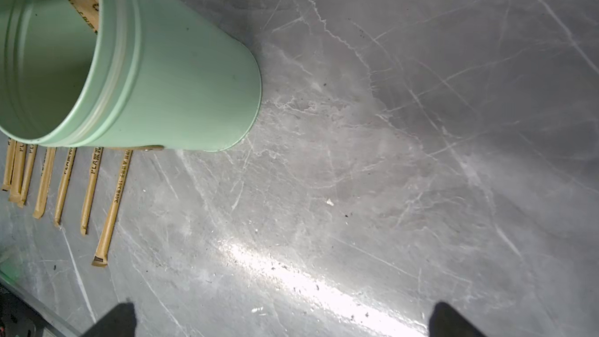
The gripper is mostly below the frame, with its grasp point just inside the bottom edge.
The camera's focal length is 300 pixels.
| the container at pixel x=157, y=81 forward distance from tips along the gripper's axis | 95 millimeters |
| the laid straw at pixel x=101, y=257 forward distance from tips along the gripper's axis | 188 millimeters |
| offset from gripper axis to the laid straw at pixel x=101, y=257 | 198 millimeters left and 166 millimeters down |
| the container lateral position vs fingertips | 63 millimeters left |
